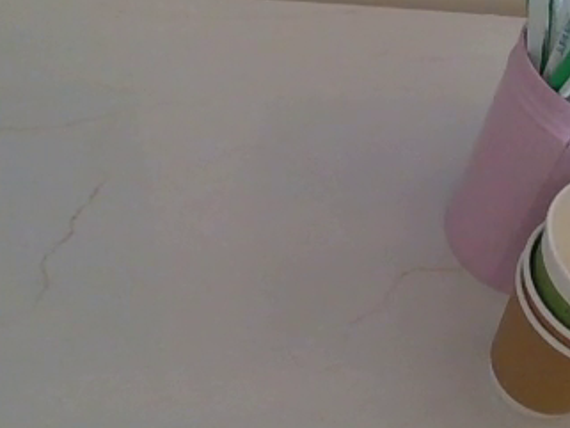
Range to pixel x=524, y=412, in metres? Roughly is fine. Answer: It's roughly 0.39 m from the lens.
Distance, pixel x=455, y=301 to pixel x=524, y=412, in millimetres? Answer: Estimated: 84 mm.
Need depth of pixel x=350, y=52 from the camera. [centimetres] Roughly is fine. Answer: Maybe 59 cm.
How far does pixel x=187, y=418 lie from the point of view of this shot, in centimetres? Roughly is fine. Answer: Roughly 38 cm from the viewpoint.
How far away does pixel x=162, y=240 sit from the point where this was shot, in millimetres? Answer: Somewhere near 456 mm.
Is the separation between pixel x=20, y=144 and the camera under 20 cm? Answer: no
